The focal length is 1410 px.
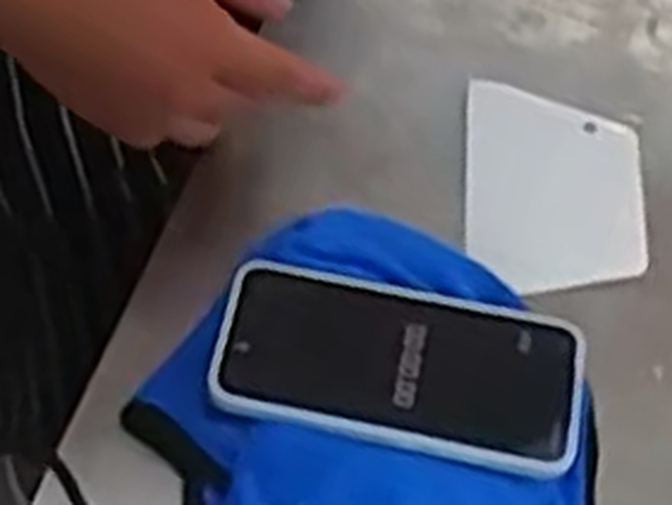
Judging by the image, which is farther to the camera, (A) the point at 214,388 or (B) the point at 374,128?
(B) the point at 374,128

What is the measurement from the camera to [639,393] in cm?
65.8

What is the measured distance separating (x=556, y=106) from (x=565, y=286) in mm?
112

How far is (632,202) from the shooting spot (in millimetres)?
705

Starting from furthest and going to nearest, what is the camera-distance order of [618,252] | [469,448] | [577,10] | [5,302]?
1. [5,302]
2. [577,10]
3. [618,252]
4. [469,448]

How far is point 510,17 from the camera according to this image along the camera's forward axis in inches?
31.25

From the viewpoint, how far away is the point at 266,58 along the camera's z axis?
2.055 feet

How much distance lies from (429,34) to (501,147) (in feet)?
0.40

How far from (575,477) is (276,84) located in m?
0.22

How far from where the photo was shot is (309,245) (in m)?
0.65

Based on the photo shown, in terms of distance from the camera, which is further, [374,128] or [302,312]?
[374,128]

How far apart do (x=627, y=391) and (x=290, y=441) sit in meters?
0.17

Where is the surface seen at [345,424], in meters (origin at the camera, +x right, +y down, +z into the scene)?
(0.004, 0.072, 0.590)

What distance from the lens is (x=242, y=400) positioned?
1.940ft

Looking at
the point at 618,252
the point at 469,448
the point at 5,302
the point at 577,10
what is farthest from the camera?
the point at 5,302

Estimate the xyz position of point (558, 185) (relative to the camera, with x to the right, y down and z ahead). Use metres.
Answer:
(0.108, -0.033, 0.698)

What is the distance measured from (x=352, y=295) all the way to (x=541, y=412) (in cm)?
9.7

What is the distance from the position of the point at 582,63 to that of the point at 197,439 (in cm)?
31.9

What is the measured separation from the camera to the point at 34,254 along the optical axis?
847 millimetres

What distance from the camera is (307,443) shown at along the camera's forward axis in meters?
0.59

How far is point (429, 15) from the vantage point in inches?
31.72

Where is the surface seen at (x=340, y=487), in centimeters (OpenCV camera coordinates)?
(0.2, 9.7, 58.1)
